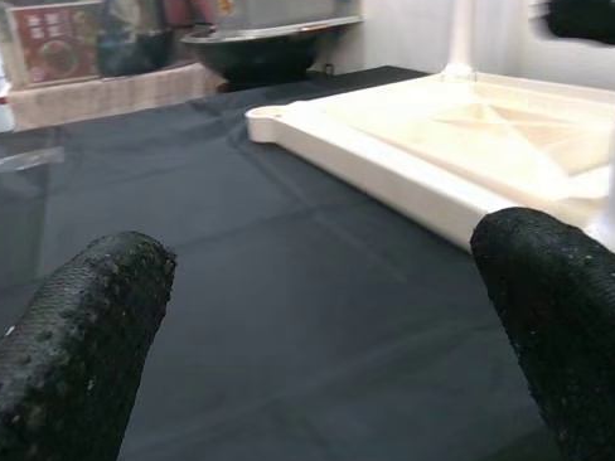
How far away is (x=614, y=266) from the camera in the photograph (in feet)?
0.244

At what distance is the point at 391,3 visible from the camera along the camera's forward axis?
40.08 inches

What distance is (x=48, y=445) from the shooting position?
60 millimetres

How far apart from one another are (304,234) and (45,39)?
1.137 meters

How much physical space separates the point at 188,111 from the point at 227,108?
0.067 meters

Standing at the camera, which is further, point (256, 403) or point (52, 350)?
point (256, 403)

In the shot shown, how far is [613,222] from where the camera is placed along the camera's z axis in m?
0.263

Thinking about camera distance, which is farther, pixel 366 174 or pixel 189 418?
pixel 366 174

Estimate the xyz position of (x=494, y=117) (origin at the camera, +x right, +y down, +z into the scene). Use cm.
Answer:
(21.3, -13.0, 58.6)

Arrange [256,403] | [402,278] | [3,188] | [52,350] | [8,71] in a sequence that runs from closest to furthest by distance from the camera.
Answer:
[52,350]
[256,403]
[402,278]
[3,188]
[8,71]

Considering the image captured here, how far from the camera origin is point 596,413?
0.234ft

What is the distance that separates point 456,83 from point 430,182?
1.237ft

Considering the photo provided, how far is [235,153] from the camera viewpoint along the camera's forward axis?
63.8 cm

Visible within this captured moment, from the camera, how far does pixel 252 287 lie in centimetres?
36.3

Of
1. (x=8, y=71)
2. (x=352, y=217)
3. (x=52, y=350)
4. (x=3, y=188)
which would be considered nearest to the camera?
(x=52, y=350)

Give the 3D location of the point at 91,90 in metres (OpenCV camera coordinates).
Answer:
(-0.552, -0.361, 1.281)

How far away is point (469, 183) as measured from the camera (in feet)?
1.353

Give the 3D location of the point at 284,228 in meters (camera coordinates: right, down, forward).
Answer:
(-0.020, -0.003, 0.440)

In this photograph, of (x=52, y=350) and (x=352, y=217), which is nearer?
(x=52, y=350)

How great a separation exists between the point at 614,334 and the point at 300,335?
25.2 cm

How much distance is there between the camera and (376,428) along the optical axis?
0.244 metres

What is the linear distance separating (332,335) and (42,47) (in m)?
1.258

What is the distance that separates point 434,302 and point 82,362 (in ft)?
0.926
